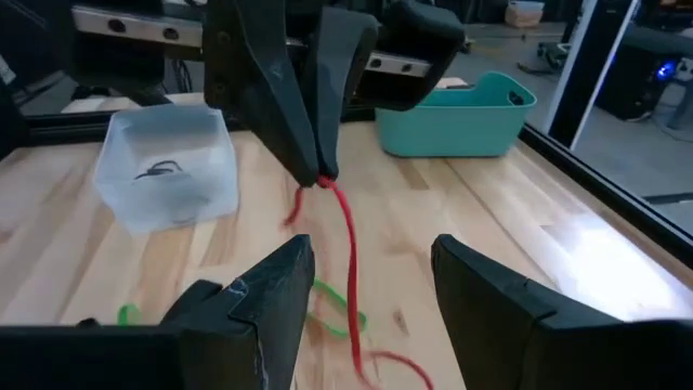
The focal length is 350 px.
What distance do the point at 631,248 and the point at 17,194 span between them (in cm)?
65.8

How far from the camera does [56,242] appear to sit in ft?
1.11

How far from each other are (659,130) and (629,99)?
0.30 m

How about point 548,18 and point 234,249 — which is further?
point 548,18

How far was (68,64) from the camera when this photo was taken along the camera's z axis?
14.2cm

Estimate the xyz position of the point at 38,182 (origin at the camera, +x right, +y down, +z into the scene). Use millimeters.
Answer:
(-372, -11, 424)

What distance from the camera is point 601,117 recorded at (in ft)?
8.59

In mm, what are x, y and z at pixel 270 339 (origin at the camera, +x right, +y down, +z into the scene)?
(-14, 27, 64)

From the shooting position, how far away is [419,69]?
0.652 ft

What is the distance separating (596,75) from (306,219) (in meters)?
1.65

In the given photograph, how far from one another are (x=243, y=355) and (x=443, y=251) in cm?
6.1

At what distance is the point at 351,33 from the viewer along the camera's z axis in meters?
0.15

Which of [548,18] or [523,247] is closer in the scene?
[523,247]

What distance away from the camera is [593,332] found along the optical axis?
0.160ft

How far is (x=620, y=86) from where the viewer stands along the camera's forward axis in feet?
8.43

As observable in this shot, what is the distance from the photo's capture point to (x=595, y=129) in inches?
96.21

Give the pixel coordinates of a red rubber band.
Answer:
(353, 277)

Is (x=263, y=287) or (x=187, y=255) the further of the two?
(x=187, y=255)
